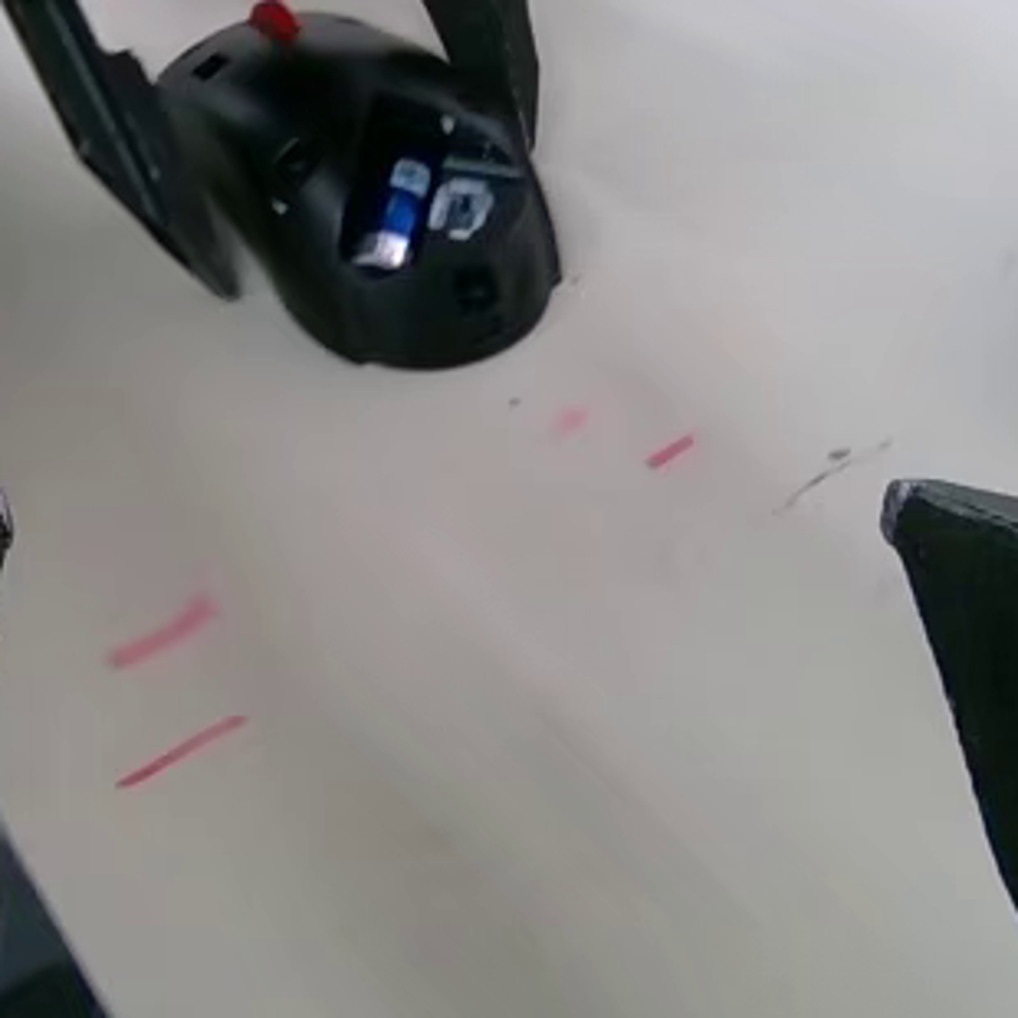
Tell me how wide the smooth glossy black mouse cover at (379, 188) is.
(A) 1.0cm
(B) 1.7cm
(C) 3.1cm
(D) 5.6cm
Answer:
(D)
